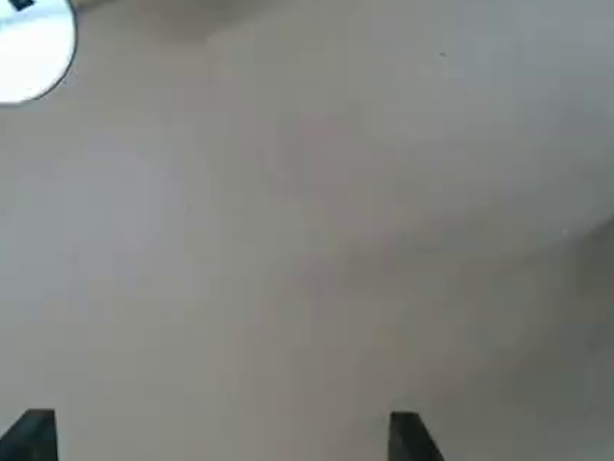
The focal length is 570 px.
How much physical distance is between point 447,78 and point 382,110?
73mm

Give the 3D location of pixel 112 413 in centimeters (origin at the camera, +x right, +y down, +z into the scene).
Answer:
(-20.7, 19.4, 58.6)

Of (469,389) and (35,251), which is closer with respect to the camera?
(35,251)

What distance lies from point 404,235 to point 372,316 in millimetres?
90

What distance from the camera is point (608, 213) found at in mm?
614

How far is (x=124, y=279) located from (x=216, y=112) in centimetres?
19.7

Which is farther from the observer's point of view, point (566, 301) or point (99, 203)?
point (566, 301)

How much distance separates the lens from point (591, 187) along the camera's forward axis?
2.003ft

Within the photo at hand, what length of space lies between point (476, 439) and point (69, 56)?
1.900 feet

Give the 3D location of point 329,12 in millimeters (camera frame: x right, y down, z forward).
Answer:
(22, -218, 576)

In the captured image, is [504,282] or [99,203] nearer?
[99,203]

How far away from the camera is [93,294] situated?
0.58 m

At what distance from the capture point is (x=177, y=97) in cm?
56.9

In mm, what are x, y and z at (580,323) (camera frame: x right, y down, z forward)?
(285, 98, 620)

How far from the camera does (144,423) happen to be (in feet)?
1.93

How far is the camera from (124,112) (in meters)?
0.57

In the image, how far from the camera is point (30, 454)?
11.9cm

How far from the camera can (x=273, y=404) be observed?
1.966 ft

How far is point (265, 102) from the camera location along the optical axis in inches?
22.71

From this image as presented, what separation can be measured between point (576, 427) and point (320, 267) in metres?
0.32

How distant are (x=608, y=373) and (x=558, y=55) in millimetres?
336
